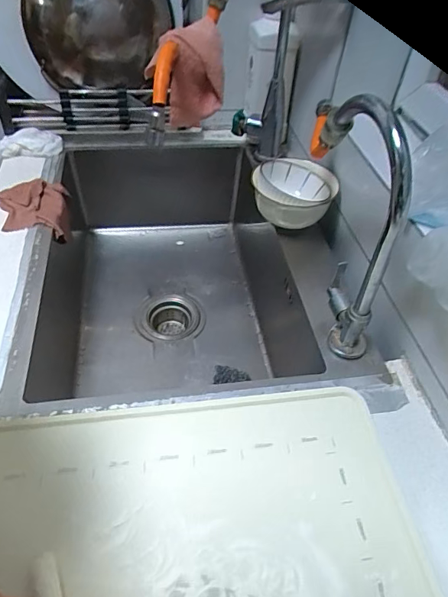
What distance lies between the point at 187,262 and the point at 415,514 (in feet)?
2.057

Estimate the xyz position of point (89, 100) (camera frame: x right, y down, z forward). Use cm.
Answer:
(-24.7, -36.4, 80.3)

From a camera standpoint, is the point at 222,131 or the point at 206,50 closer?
the point at 206,50

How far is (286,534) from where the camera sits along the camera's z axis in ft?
1.330

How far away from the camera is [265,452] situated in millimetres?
462

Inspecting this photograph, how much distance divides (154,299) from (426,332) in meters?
0.515

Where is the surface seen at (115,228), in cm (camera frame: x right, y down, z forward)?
(-24.3, -15.7, 98.6)

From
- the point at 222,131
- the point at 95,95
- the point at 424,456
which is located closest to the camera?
the point at 424,456

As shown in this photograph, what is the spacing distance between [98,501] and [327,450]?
0.236m

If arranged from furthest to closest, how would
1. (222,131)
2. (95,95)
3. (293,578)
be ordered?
(222,131), (95,95), (293,578)

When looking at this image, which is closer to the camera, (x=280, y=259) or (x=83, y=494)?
(x=83, y=494)

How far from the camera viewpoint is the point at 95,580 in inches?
14.65

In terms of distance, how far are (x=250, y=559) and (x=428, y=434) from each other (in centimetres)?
23.7

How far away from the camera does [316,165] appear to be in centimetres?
68.8

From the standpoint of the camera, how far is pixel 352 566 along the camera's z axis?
38.9 centimetres

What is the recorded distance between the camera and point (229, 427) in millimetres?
474

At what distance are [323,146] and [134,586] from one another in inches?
19.42

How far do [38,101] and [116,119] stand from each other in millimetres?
141

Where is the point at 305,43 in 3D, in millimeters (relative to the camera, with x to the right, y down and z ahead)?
(142, -446, 764)

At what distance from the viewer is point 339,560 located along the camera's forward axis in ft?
1.284

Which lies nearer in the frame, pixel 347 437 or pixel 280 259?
pixel 347 437

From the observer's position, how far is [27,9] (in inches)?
30.33

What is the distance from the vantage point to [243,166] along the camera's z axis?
3.157ft
